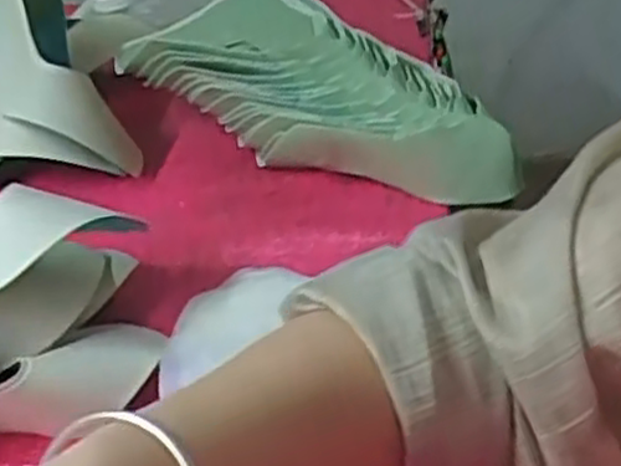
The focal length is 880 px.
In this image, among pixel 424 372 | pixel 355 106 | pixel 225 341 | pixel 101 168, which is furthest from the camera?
pixel 101 168

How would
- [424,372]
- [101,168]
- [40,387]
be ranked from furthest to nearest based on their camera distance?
[101,168]
[40,387]
[424,372]

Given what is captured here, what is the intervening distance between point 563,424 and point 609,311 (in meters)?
0.044

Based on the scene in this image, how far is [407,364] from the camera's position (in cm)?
29.0

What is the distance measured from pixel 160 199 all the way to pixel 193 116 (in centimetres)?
12.0

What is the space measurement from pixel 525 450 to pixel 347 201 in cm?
40.1

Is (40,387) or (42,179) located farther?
(42,179)

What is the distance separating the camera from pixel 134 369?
54.4 cm

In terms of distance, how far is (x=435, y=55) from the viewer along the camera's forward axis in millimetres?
953

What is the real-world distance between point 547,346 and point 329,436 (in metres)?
0.079

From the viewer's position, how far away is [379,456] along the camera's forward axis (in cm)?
28.8

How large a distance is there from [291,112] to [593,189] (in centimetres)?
42.9

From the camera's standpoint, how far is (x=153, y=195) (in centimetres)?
78.0

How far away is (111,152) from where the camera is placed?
0.796 m

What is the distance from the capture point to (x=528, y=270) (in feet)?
0.994

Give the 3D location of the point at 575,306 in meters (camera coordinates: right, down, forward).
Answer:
(0.088, 0.024, 0.289)

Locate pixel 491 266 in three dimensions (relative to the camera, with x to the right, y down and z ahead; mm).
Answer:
(66, 12, 318)

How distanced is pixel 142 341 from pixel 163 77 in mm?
306

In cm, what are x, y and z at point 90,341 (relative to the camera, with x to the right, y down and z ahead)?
(-14.0, 6.9, 55.9)

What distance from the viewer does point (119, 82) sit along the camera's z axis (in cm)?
85.3

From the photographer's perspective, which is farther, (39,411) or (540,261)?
(39,411)

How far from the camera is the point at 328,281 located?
30.8 cm

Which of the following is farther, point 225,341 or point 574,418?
point 225,341
